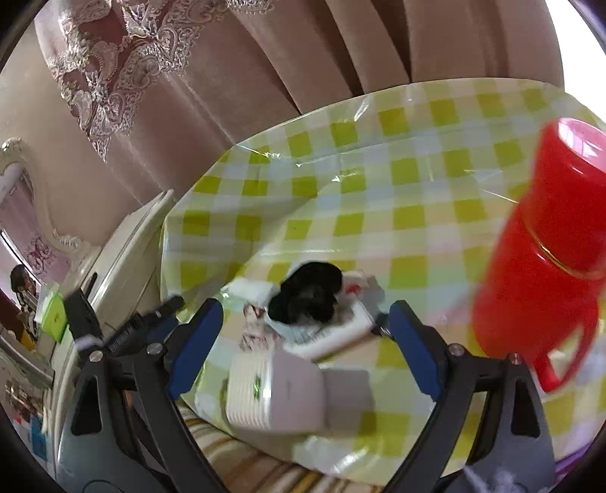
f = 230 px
How far away does the green-checked plastic tablecloth at pixel (x=379, y=197) sit from the point where this was shot (cm)? Just the number. 43.5
Which one is farther, camera-wise: the point at (x=156, y=138) or the point at (x=337, y=46)? point at (x=156, y=138)
Which of these is closer to the viewer: the point at (x=364, y=175) or the point at (x=406, y=289)? point at (x=406, y=289)
Estimate depth: the point at (x=284, y=241). (Unit: cm) Just the number. 47.9
Please report the distance between the lens and the point at (x=209, y=227). (Unit: cm) Just the number. 45.3
What is the distance between the camera and the point at (x=328, y=297) (cm)? Just the number. 27.4
If you measured straight from the green-checked plastic tablecloth at pixel (x=379, y=197) to the point at (x=337, y=46) with a ruler, what would you get (cm)? Just the number. 32.8
